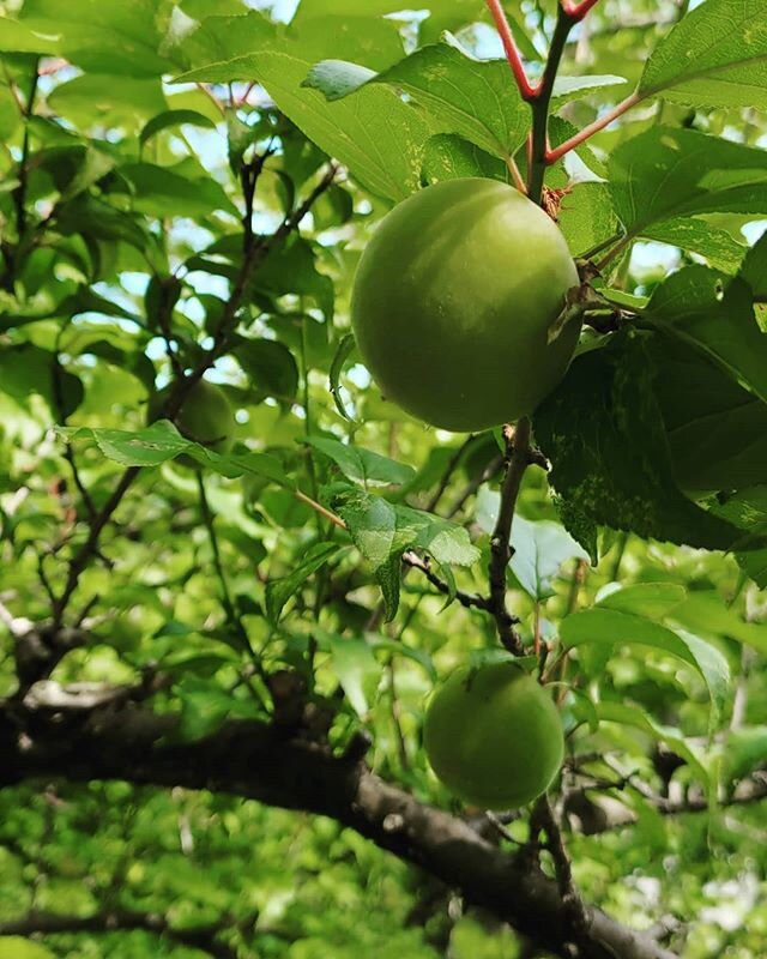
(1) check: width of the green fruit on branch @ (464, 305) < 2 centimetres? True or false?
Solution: False.
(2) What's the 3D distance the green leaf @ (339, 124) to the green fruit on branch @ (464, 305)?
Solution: 5.1 centimetres.
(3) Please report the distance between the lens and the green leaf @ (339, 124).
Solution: 26.2 centimetres.
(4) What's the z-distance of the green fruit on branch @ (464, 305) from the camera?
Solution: 23.5 centimetres.
